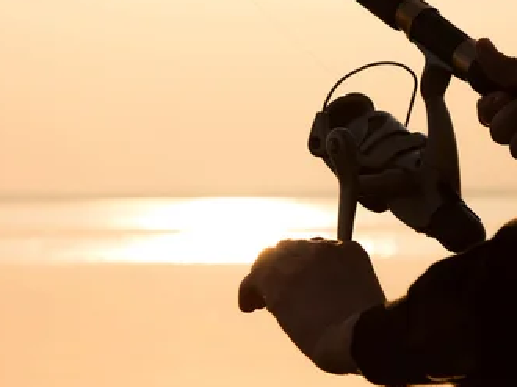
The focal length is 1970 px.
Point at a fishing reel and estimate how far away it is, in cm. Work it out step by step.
Position in the image: (397, 162)
Edge pixels: (334, 85), (470, 246)
Apparent size = sqrt((470 - 334)**2 + (246 - 85)**2) = 211 px
Physical size ~ 12.0 cm
Distance = focal length * physical size / apparent size = 1970 * 12.0 / 211 = 112.0 cm
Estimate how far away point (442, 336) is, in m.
0.826
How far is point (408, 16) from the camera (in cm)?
113.9
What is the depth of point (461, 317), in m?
0.818
